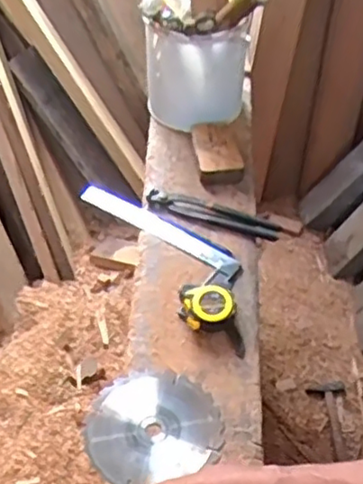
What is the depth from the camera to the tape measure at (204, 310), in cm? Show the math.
Edge pixels: (179, 311), (235, 311)
Actual span across the view ≈ 8.0 cm
Span in pixels = 235 - 179 = 56 px
Focal length ≈ 650 px
Depth = focal length · actual span / span in pixels = 650 · 8.0 / 56 = 92.9 cm
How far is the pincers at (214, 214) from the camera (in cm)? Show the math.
Edge pixels: (146, 195), (280, 233)
Actual span across the view ≈ 22.6 cm
Span in pixels = √((280 - 146)² + (233 - 195)²) = 139 px
Depth = focal length · actual span / span in pixels = 650 · 22.6 / 139 = 105.7 cm
